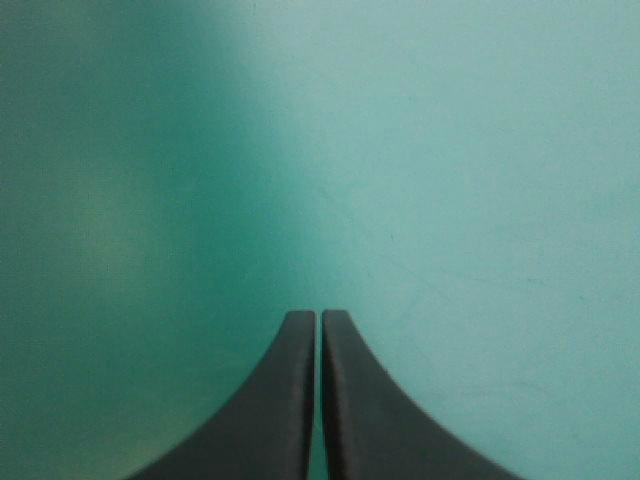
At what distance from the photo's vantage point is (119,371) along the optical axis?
0.688 ft

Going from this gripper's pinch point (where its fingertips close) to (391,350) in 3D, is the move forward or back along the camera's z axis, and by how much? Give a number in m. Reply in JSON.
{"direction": "forward", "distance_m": 0.081}

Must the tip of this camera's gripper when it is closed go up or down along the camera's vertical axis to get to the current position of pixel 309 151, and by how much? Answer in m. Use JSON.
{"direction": "up", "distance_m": 0.063}

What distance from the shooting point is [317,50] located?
0.269 m

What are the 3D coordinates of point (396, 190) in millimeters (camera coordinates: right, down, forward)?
(38, -12, 230)

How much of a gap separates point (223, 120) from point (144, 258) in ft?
0.266

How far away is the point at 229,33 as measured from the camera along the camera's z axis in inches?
11.07

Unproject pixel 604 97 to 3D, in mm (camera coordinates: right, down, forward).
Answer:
(137, -56, 238)

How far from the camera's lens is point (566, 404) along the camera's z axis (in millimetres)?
186

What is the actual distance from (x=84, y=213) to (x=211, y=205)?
6.3cm

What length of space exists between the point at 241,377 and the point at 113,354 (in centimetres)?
5.7

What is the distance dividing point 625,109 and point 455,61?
3.22 inches

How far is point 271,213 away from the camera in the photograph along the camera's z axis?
0.232m

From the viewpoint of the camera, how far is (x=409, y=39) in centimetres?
26.5

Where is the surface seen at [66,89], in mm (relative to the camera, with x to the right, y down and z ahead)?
(-139, -70, 278)

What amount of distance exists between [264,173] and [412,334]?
0.103m

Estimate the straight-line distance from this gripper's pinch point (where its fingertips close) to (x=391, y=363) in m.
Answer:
0.088

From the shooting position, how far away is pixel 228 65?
0.272 metres

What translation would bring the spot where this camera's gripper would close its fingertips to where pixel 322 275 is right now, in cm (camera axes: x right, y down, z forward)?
(0.1, -0.5, 9.7)

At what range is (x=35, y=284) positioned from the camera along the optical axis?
0.758 feet

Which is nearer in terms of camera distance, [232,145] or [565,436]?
[565,436]

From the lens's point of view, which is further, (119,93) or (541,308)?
(119,93)

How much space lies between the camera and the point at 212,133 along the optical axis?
255mm

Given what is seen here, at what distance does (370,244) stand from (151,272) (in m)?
0.101
